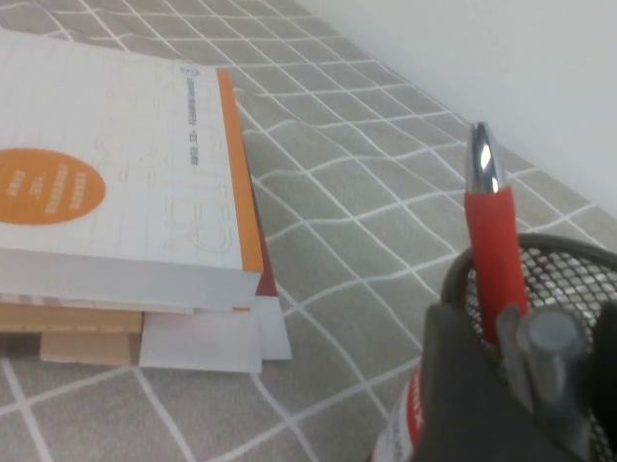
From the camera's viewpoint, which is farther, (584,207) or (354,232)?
(584,207)

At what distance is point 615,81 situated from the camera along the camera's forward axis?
39.9 centimetres

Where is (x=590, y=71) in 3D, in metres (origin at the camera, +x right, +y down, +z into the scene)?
(0.192, -0.109, 0.411)

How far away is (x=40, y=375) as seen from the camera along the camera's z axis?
0.206 meters

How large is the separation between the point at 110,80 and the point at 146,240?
0.411 feet

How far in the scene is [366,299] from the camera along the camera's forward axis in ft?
0.933

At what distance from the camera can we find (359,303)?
28.1cm

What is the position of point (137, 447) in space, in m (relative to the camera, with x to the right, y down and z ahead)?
(-0.056, 0.071, 0.195)

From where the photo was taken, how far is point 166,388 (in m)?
0.216

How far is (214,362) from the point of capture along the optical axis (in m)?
0.226

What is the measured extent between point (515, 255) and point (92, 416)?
5.76 inches

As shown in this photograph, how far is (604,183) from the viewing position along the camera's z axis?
42.1 centimetres

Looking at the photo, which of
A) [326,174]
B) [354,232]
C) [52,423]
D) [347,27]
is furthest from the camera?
[347,27]

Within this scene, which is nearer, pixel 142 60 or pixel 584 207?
pixel 142 60

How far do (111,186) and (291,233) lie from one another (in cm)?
10.5

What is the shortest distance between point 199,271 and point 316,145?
19.8 centimetres

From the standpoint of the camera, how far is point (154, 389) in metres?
0.214

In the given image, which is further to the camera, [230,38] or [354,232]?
[230,38]

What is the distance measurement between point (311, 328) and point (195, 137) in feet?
0.340

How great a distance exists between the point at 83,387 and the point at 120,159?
0.092m

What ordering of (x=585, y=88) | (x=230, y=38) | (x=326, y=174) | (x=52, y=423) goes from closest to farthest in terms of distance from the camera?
1. (x=52, y=423)
2. (x=326, y=174)
3. (x=585, y=88)
4. (x=230, y=38)

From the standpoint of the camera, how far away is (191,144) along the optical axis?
0.889ft

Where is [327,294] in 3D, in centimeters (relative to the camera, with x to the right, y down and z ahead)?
(0.9, 3.0, 28.0)
